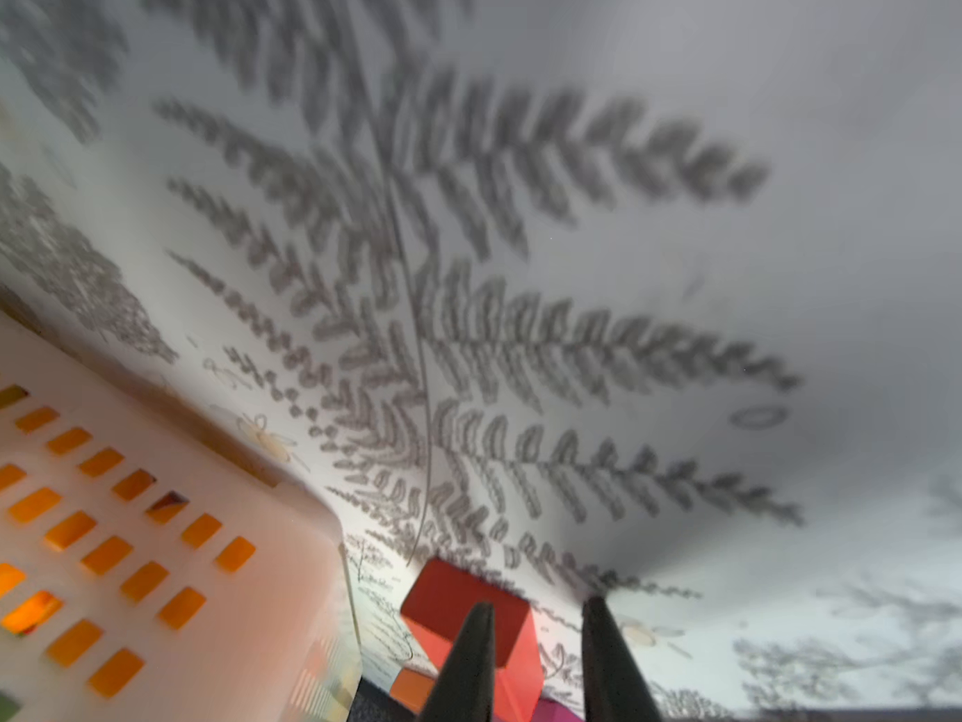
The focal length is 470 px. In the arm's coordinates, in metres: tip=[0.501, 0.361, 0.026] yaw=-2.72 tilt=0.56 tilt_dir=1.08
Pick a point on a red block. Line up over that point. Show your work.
Red block: at (445, 593)
Going straight down, the gripper lands at: (559, 573)
Offset right in the image: about -0.026 m
Offset up in the image: about -0.019 m
Image right, in the arm's axes = (cos(yaw), sin(yaw)) = (cos(-2.72), sin(-2.72)) = (-0.912, -0.409)
Image up, in the arm's axes = (-sin(yaw), cos(yaw)) = (0.409, -0.912)
Move = offset right * image right + offset up * image up = -0.026 * (-0.912, -0.409) + (-0.019) * (0.409, -0.912) = (0.016, 0.028) m
Goal = tip + move = (0.501, 0.361) + (0.016, 0.028) = (0.517, 0.389) m
Length of the move = sqrt(0.016^2 + 0.028^2) = 0.032 m
Lined up to begin with (within 0.02 m)? 0.032 >= 0.02, so no
